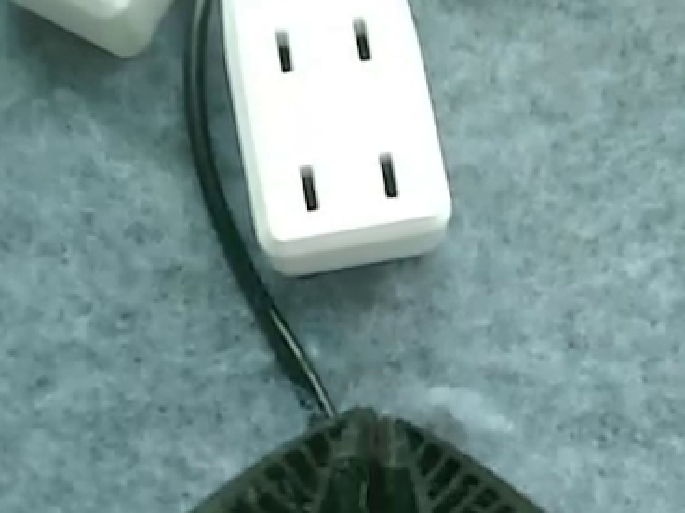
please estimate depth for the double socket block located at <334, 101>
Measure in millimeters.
~128 mm

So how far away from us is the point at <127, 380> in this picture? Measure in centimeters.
~14.1 cm

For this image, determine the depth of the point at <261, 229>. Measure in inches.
~5.0 in

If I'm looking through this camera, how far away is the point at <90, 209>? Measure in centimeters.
~14.7 cm

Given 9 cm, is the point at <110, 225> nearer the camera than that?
no

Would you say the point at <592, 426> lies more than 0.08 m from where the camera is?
yes

